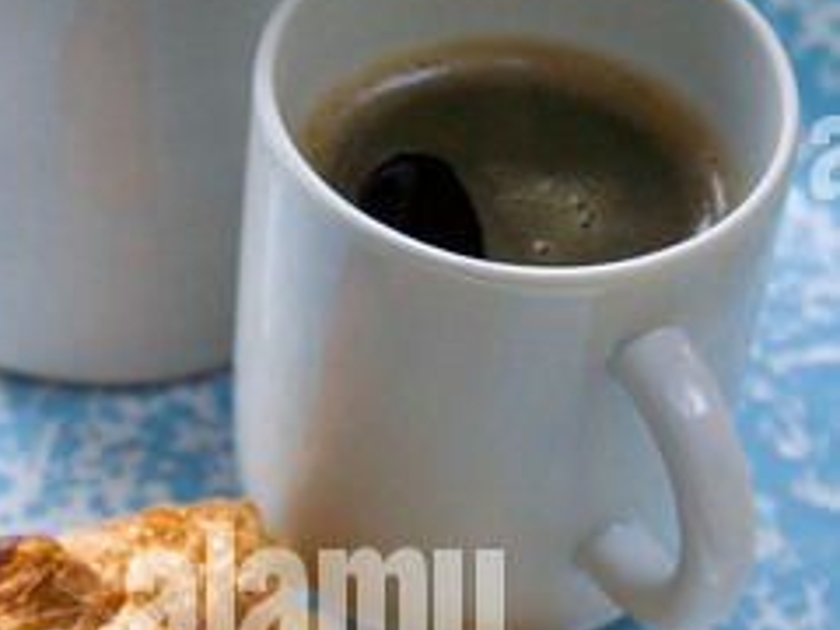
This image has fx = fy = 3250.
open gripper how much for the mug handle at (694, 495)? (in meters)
~0.026 m
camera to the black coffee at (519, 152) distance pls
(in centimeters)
~52.8 cm
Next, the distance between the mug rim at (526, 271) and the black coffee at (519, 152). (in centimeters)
~6.0 cm
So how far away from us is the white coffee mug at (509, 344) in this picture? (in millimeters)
~482 mm
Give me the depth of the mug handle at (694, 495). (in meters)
~0.485 m
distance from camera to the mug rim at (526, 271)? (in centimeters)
~47.4 cm
